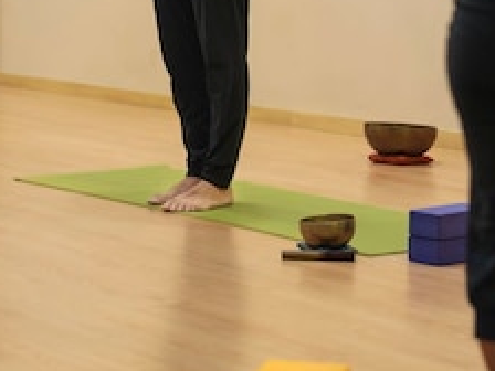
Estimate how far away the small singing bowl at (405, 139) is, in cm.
515.6
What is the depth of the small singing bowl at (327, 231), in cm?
358.8
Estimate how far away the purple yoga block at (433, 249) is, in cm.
355.5
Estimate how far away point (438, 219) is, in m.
3.547
